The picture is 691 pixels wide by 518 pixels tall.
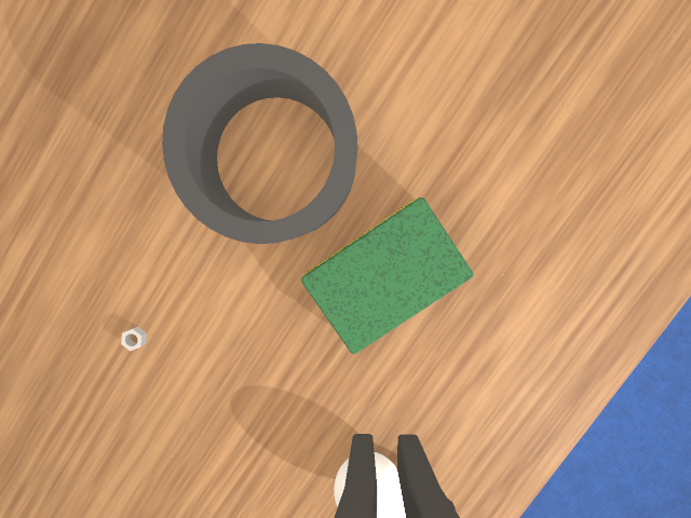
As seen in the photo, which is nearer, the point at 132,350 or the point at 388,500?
the point at 388,500

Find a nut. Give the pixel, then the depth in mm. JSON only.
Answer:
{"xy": [129, 341], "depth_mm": 256}

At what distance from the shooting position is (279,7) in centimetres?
23.7

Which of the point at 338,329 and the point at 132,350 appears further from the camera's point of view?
the point at 132,350

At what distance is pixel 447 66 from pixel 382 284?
0.456 feet

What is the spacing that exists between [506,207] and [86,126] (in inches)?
10.58

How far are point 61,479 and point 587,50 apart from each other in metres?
0.443

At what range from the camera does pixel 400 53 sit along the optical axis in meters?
0.238

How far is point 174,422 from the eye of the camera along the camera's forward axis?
265 millimetres

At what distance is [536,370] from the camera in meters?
0.258

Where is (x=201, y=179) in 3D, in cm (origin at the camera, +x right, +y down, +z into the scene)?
(-7.8, -4.3, 21.1)

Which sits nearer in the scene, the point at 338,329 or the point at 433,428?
the point at 338,329

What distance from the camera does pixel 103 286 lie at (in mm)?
256

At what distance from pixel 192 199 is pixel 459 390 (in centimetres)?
20.3

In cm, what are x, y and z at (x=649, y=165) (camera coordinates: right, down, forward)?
(18.9, -5.8, 24.3)

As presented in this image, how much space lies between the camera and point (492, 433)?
10.33 inches

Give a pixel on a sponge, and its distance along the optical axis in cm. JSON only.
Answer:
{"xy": [387, 275], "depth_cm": 22.6}

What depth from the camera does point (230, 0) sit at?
23.7 centimetres

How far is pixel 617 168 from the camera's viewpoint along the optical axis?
0.800 ft
